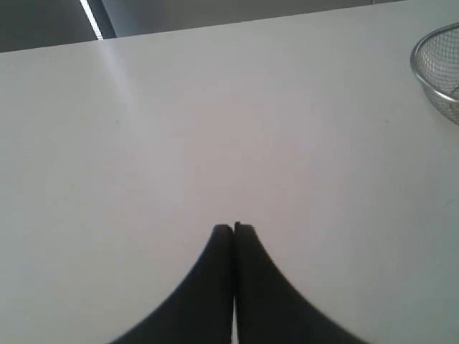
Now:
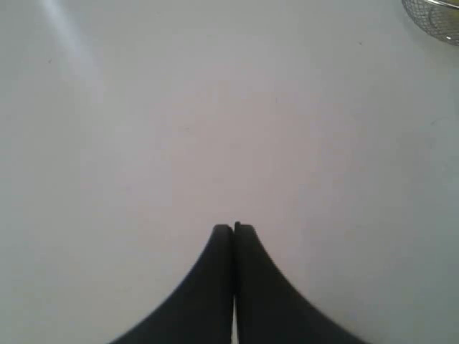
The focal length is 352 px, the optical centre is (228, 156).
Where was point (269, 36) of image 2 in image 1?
[303, 109]
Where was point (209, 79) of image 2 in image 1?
[250, 148]
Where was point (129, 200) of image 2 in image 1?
[182, 256]
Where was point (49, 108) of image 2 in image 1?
[115, 167]
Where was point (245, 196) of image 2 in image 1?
[280, 261]
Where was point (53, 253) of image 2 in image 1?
[122, 299]
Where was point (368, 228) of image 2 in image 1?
[387, 299]
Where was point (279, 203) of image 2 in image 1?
[309, 270]
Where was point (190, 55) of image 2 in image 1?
[234, 123]
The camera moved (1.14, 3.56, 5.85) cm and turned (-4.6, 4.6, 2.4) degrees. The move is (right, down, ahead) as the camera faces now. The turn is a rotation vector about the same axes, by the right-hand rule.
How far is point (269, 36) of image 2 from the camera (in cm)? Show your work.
Match in image 1: (303, 109)
Lens distortion: small
With the camera's turn undone = (303, 109) rotated by (4.6, -4.6, -2.4) degrees = (272, 78)
Shift in y = 78 − 36 = 42 px
Pixels from centre = 78 − 156 = -78 px
Depth = (focal length × move down − pixels from centre × move ahead) ÷ shift = (352 × 3.56 − (-78) × 5.85) ÷ 42 = (1253.12 − (-456.3)) ÷ 42 = 1709.42 ÷ 42 = 40.7 cm
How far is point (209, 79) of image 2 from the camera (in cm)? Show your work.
Match in image 1: (250, 148)
Lens distortion: small
With the camera's turn undone = (250, 148) rotated by (4.6, -4.6, -2.4) degrees = (221, 119)
Shift in y = 119 − 79 = 40 px
Pixels from centre = 119 − 156 = -37 px
Depth = (focal length × move down − pixels from centre × move ahead) ÷ shift = (352 × 3.56 − (-37) × 5.85) ÷ 40 = (1253.12 − (-216.45)) ÷ 40 = 1469.57 ÷ 40 = 36.7 cm
